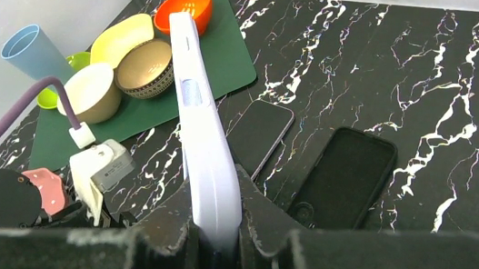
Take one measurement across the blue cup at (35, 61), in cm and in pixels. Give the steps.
True size ≈ 7.3 cm
Edge pixels: (23, 71), (54, 46)
Size in the image = sqrt((54 - 23)^2 + (71 - 46)^2) = 40 px
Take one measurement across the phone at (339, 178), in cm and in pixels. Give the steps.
True size ≈ 7.9 cm
Edge pixels: (315, 164), (375, 200)
Size in the image = sqrt((375 - 315)^2 + (200 - 164)^2) = 70 px
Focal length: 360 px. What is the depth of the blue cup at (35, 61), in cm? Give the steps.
Depth = focal length * true size / size in the image = 360 * 7.3 / 40 = 65.7 cm
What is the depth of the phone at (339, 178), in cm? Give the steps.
Depth = focal length * true size / size in the image = 360 * 7.9 / 70 = 40.6 cm
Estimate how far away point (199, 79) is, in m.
0.127
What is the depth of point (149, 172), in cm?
52.9
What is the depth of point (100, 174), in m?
0.319
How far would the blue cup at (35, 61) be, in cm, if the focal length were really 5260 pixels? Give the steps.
Depth = focal length * true size / size in the image = 5260 * 7.3 / 40 = 960.0 cm
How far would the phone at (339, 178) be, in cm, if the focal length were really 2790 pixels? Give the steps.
Depth = focal length * true size / size in the image = 2790 * 7.9 / 70 = 314.9 cm
